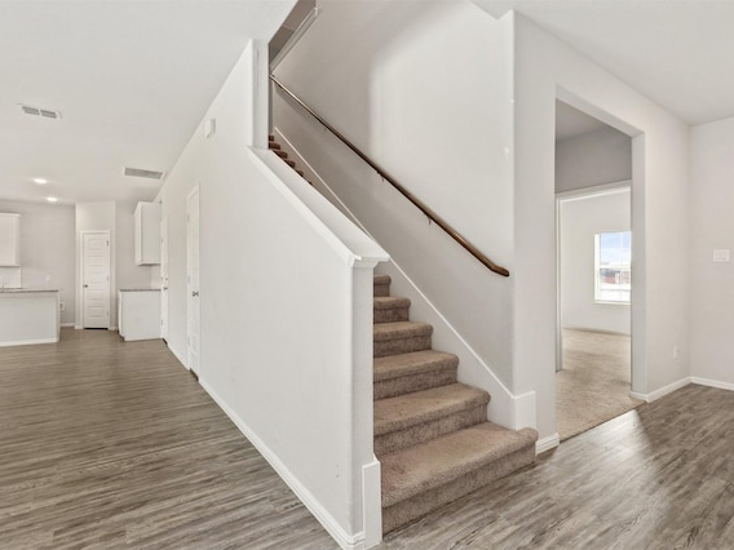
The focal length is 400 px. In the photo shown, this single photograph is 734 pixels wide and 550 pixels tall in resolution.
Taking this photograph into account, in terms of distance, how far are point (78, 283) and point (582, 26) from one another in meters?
9.90

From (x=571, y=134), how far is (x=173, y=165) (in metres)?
5.20

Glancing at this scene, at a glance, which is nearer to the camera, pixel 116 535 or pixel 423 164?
pixel 116 535

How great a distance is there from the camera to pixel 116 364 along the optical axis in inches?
204

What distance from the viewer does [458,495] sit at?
6.96ft

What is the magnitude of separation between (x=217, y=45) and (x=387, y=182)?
1659 mm

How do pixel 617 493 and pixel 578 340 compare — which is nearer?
pixel 617 493

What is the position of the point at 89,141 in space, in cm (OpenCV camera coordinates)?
(-321, -155, 475)

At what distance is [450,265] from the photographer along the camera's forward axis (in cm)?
298

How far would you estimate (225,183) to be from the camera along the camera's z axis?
11.3ft

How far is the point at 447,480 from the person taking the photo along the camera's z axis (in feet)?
6.64

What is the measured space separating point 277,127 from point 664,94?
15.4ft

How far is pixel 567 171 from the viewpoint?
4.66 metres

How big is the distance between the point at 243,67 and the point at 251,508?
2915mm

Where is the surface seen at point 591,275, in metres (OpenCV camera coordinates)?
(4.46, 0.02, 7.96)

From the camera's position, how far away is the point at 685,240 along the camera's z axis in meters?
4.13

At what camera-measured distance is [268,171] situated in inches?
101

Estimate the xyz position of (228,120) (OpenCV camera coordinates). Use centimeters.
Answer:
(-115, -129, 340)

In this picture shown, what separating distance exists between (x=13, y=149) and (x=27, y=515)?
4.79 m

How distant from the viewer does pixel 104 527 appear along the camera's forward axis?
6.30ft

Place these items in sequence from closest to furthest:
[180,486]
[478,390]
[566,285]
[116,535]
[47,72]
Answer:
[116,535]
[180,486]
[478,390]
[47,72]
[566,285]

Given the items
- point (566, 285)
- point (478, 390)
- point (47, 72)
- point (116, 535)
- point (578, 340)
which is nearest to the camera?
point (116, 535)

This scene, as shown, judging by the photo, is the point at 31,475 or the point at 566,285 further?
the point at 566,285
